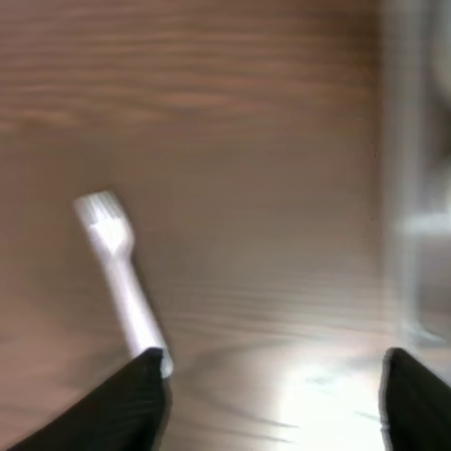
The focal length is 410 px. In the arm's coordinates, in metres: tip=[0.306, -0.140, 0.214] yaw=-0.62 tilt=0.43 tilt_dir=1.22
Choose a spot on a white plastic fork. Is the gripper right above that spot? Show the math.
White plastic fork: at (99, 212)
Where the gripper would land: (299, 257)
Offset right in the image ~ -0.165 m
Offset up in the image ~ 0.033 m
Image right, in the arm's axes = (cos(yaw), sin(yaw)) = (cos(-0.62), sin(-0.62)) = (0.814, -0.581)
Image up, in the arm's axes = (-sin(yaw), cos(yaw)) = (0.581, 0.814)
Move = offset right * image right + offset up * image up = -0.165 * (0.814, -0.581) + 0.033 * (0.581, 0.814) = (-0.115, 0.123) m
Goal = tip + move = (0.306, -0.140) + (-0.115, 0.123) = (0.191, -0.017) m
Length of the move = sqrt((-0.115)**2 + 0.123**2) = 0.168 m
Lined up (within 0.02 m)? 0.168 >= 0.02, so no
